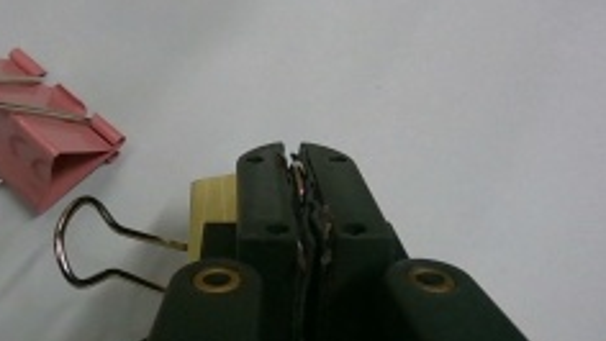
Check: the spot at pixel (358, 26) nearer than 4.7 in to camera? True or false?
false
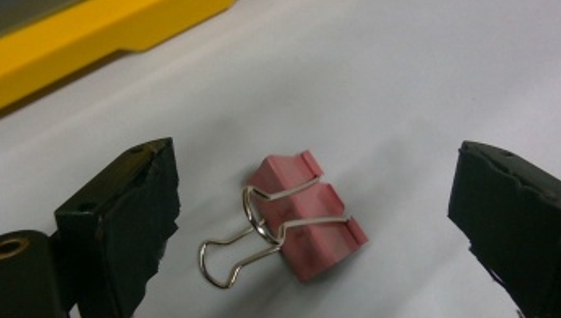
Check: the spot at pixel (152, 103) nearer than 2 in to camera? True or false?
false
